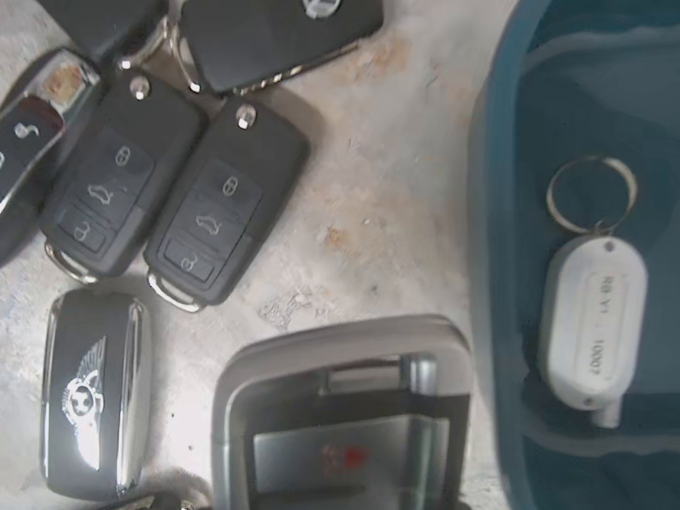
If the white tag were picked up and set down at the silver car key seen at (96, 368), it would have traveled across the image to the left.
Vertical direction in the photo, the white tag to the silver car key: down.
